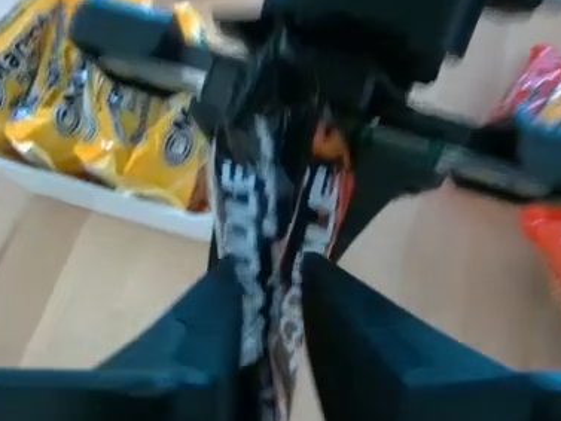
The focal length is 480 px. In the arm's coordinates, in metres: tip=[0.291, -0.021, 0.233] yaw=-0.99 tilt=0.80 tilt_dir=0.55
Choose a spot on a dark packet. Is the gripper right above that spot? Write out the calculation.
Dark packet: at (268, 235)
Going straight down, the gripper lands at: (233, 368)
Gap right in the picture ≈ -0.001 m
Gap up in the picture ≈ 0.006 m
Picture right, in the arm's axes = (cos(yaw), sin(yaw)) = (cos(-0.99), sin(-0.99)) = (0.549, -0.836)
Picture up, in the arm's axes = (-sin(yaw), cos(yaw)) = (0.836, 0.549)
Move = gap right * picture right + gap up * picture up = -0.001 * (0.549, -0.836) + 0.006 * (0.836, 0.549) = (0.004, 0.004) m
Target = tip + move = (0.291, -0.021) + (0.004, 0.004) = (0.295, -0.017) m
Length of the move = sqrt(0.004^2 + 0.004^2) = 0.006 m
Lined up (within 0.02 m)? 0.006 < 0.02, so yes
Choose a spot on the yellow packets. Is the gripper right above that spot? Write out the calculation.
Yellow packets: at (66, 107)
Going straight down, the gripper lands at: (233, 368)
Gap right in the picture ≈ -0.102 m
Gap up in the picture ≈ 0.139 m
Picture right, in the arm's axes = (cos(yaw), sin(yaw)) = (cos(-0.99), sin(-0.99)) = (0.549, -0.836)
Picture up, in the arm's axes = (-sin(yaw), cos(yaw)) = (0.836, 0.549)
Move = gap right * picture right + gap up * picture up = -0.102 * (0.549, -0.836) + 0.139 * (0.836, 0.549) = (0.060, 0.162) m
Target = tip + move = (0.291, -0.021) + (0.060, 0.162) = (0.351, 0.141) m
Length of the move = sqrt(0.060^2 + 0.162^2) = 0.173 m
Lined up (within 0.02 m)? 0.173 >= 0.02, so no
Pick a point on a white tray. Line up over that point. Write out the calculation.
White tray: at (94, 194)
Going straight down, the gripper lands at: (233, 368)
Gap right in the picture ≈ -0.090 m
Gap up in the picture ≈ 0.101 m
Picture right, in the arm's axes = (cos(yaw), sin(yaw)) = (cos(-0.99), sin(-0.99)) = (0.549, -0.836)
Picture up, in the arm's axes = (-sin(yaw), cos(yaw)) = (0.836, 0.549)
Move = gap right * picture right + gap up * picture up = -0.090 * (0.549, -0.836) + 0.101 * (0.836, 0.549) = (0.035, 0.131) m
Target = tip + move = (0.291, -0.021) + (0.035, 0.131) = (0.326, 0.110) m
Length of the move = sqrt(0.035^2 + 0.131^2) = 0.136 m
Lined up already (within 0.02 m)? 0.136 >= 0.02, so no
